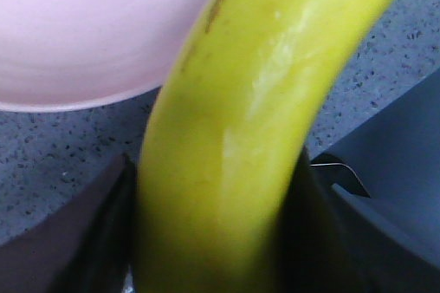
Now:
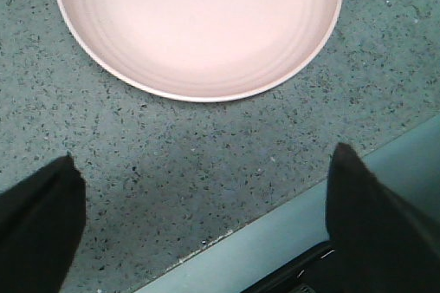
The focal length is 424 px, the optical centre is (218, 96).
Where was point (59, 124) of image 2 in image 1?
out of view
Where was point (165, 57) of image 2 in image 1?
[3, 26]
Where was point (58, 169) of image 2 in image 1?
on the gripper
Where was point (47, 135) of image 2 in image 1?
out of view
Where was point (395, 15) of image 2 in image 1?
out of view
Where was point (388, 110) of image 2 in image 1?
[353, 84]
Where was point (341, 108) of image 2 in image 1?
hidden
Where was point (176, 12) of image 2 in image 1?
out of view
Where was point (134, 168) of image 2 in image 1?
out of view
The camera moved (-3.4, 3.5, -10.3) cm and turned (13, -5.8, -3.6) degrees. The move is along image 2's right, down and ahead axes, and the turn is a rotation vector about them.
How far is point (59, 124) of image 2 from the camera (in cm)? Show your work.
Match in image 1: out of view, so can't triangulate
Depth ~ 27.5 cm
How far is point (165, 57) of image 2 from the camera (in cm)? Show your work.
Match in image 1: (3, 26)
Lens distortion: small
With the camera's turn undone = (3, 26) rotated by (-13, 5.8, 3.6) degrees = (59, 113)
Disparity in x = 59 - 165 = -106 px
Pixels from centre = 59 - 218 = -159 px
Depth = (focal length * move right - pixels from centre * move ahead) / disparity = (424 * (-3.4) - (-159) * (-10.3)) / (-106) = (-1441.6 - 1637.7) / (-106) = -3079.3 / (-106) = 29.1 cm
